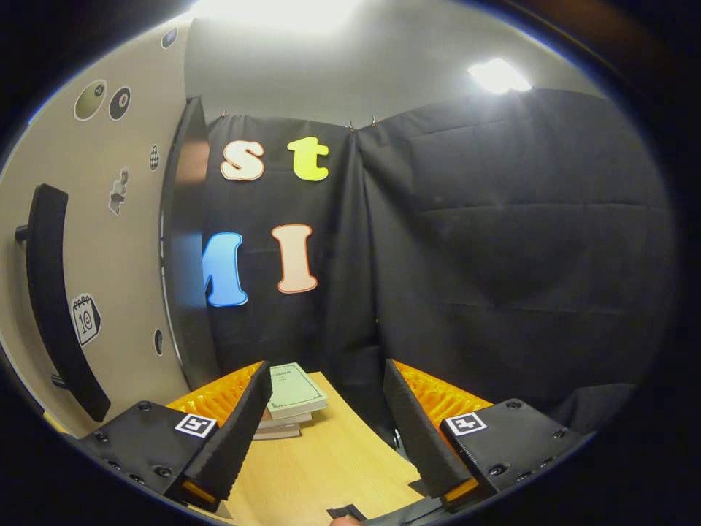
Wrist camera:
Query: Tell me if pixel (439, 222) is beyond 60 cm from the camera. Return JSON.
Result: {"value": true}
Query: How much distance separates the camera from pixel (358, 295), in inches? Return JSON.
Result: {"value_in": 36.2}
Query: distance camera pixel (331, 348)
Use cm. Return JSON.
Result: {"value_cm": 90.7}
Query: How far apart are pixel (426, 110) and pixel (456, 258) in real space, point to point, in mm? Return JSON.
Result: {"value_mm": 723}
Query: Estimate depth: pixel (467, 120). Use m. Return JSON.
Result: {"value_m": 0.651}
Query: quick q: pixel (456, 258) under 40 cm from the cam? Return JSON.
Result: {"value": false}
